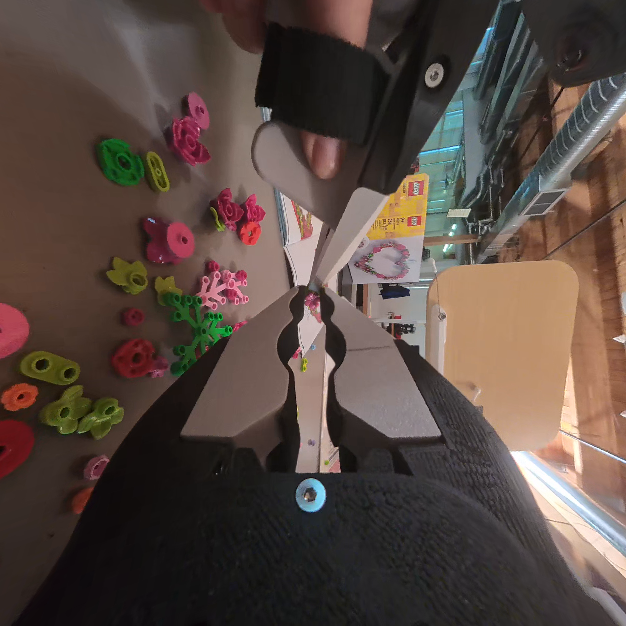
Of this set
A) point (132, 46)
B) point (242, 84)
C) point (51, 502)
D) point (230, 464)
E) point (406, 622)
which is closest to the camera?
point (406, 622)

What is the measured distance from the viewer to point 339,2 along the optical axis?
74 millimetres

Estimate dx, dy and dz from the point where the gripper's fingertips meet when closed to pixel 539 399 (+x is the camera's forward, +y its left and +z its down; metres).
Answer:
(0.305, -0.396, 0.164)

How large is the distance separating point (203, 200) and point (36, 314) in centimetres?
9.8

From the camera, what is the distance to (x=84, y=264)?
9.4cm

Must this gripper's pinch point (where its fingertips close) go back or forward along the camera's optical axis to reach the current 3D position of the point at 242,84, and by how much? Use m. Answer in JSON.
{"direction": "forward", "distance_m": 0.033}

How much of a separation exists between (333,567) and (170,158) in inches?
6.39

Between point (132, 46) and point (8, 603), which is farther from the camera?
point (132, 46)

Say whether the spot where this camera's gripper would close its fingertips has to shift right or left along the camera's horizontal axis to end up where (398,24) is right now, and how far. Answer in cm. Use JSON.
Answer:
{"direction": "right", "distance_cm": 3.0}

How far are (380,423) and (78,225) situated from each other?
0.12 meters

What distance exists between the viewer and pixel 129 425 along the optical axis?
0.11m

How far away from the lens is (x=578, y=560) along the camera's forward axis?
2.88 meters

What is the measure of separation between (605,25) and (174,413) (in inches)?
7.95

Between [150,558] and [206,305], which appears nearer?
[150,558]

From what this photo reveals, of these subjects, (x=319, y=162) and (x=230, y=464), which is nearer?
(x=230, y=464)

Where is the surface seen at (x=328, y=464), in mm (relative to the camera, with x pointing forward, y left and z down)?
(394, -23, 227)

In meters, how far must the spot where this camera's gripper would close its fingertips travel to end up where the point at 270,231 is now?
0.10

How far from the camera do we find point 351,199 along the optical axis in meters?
0.11

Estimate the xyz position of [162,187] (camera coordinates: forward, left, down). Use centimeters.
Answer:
(11.9, 6.8, -5.6)

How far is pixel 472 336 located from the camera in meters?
0.44

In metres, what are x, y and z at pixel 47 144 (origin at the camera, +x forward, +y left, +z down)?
(0.084, 0.085, -0.054)

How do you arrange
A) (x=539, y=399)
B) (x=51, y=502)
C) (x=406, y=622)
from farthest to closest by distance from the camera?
(x=539, y=399)
(x=51, y=502)
(x=406, y=622)

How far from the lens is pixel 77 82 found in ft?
0.30

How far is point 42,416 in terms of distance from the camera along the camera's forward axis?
81 mm

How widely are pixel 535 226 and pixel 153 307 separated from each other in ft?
21.99

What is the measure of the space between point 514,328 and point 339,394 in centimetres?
48.7

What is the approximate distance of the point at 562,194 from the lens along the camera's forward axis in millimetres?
3442
